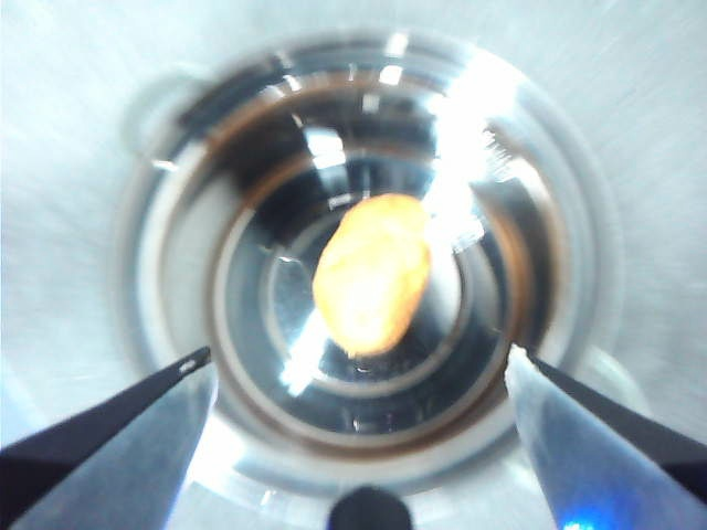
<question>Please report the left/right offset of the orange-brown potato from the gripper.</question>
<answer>0.6 cm to the right</answer>
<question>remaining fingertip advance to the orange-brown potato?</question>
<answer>12.3 cm</answer>
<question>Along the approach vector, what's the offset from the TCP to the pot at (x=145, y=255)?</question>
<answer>12.0 cm</answer>
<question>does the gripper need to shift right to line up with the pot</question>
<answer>no</answer>
